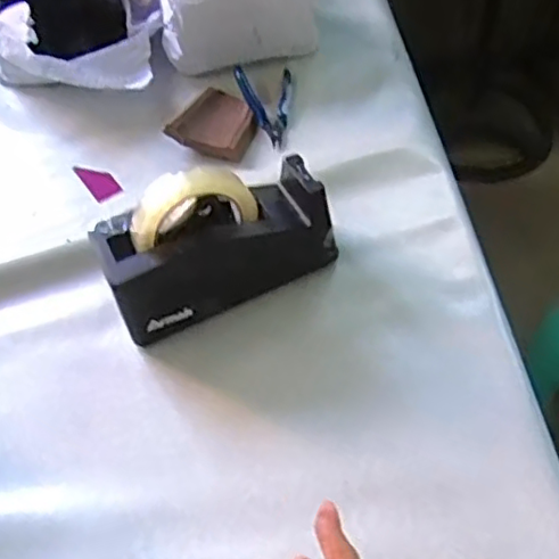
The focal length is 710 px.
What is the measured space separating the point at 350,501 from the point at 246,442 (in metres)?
0.091

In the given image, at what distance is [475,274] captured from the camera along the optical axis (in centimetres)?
64.7

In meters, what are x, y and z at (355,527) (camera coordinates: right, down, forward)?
(0.054, 0.176, 0.513)

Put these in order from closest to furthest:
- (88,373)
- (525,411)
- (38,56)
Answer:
(525,411)
(88,373)
(38,56)

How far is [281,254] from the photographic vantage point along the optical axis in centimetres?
61.9

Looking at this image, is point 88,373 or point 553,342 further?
point 553,342

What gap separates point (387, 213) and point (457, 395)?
8.46 inches

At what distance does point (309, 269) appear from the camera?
2.122ft

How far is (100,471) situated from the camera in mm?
554

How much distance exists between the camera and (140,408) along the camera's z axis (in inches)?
23.01

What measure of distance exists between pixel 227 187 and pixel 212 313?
115 mm

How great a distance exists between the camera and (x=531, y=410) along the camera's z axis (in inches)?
21.82

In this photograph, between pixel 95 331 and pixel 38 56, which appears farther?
pixel 38 56

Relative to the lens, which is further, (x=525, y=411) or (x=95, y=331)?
(x=95, y=331)

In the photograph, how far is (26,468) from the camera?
56.5 cm

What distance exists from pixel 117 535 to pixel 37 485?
8.1 centimetres

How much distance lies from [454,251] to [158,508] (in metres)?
0.350

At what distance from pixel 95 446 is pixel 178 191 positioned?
21.3 centimetres

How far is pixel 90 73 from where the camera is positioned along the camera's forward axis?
2.619 ft

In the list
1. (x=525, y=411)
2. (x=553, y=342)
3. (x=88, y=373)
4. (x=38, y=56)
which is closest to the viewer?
(x=525, y=411)

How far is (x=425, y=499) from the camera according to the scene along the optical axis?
52.5 centimetres

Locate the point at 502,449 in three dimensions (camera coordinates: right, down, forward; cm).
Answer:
(16.8, 12.8, 54.1)

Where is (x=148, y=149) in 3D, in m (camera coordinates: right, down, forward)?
(-0.147, -0.146, 0.789)
